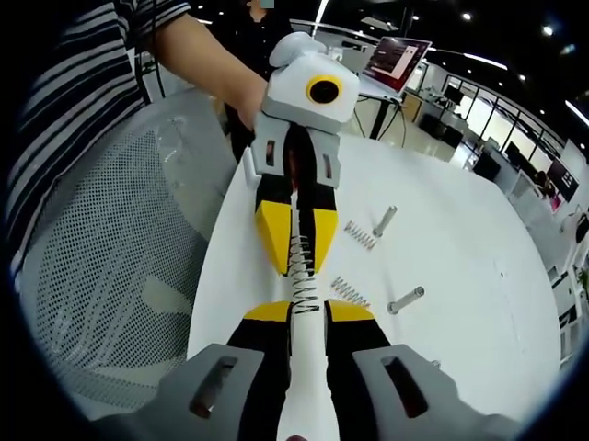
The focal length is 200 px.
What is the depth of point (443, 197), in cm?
40.9
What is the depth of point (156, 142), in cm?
18.8
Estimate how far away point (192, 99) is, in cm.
23.2
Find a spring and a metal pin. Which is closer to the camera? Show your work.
Spring: pixel (366, 241), depth ~ 26.9 cm
Metal pin: pixel (393, 307), depth ~ 19.7 cm
Depths: 19.7 < 26.9
Closer to the camera: metal pin
